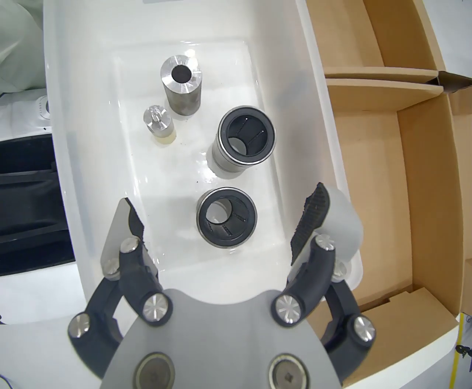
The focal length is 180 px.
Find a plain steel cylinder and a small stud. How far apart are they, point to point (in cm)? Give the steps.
Plain steel cylinder: at (181, 84), depth ≈ 16.4 cm
Small stud: at (158, 121), depth ≈ 16.4 cm
Offset in the image plane ≈ 4.1 cm
Depth offset = 16.4 - 16.4 = 0.0 cm
Straight-line distance = √(offset in the image plane² + depth offset²) = √(4.1² + 0.0²) = 4.1 cm
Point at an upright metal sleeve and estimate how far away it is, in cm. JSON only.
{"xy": [225, 221], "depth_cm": 20.9}
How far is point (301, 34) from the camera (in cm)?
13.4
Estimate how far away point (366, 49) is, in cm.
25.0
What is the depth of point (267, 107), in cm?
21.8
